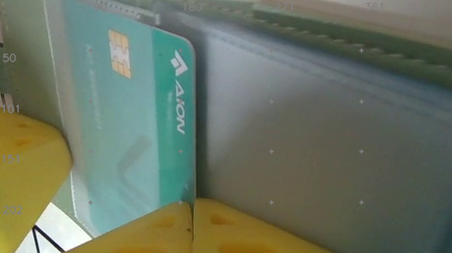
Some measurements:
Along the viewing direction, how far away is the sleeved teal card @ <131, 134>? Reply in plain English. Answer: Around 10 cm.
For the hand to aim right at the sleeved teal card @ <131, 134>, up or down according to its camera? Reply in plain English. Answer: Should be up.
